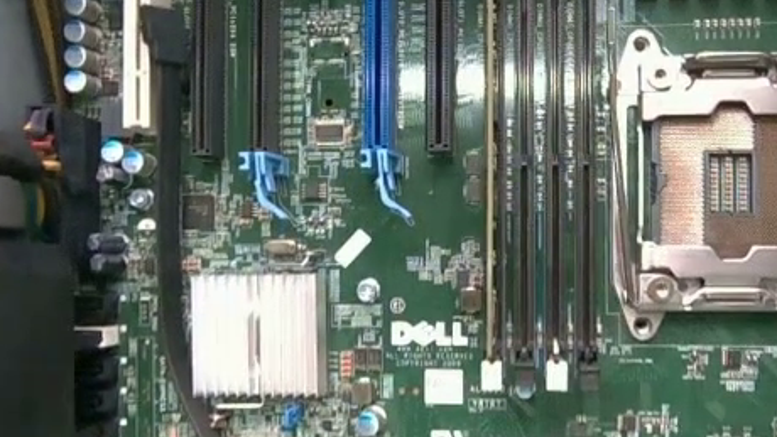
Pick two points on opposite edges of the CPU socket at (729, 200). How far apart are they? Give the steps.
Physical size ≈ 8.4 cm
Opposite edges: (726, 53), (732, 311)
Apparent size = √((732 − 726)² + (311 − 53)²) = 258 px
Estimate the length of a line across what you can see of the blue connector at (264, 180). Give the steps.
Physical size ≈ 1.9 cm
Opposite edges: (264, 152), (264, 208)
Apparent size = 208 − 152 = 56 px
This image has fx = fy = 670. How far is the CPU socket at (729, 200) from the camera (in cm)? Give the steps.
Distance from the camera = focal length × physical size ÷ apparent size = 670 × 8.4 ÷ 258 = 21.8 cm
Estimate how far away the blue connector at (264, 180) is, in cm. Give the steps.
Distance from the camera = focal length × physical size ÷ apparent size = 670 × 1.9 ÷ 56 = 22.7 cm
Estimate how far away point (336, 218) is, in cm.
23.1
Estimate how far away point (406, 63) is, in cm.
22.9
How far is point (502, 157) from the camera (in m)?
0.224
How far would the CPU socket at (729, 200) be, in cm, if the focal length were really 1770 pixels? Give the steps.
Distance from the camera = focal length × physical size ÷ apparent size = 1770 × 8.4 ÷ 258 = 57.6 cm
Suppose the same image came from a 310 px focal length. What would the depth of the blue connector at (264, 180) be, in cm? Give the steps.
Distance from the camera = focal length × physical size ÷ apparent size = 310 × 1.9 ÷ 56 = 10.5 cm
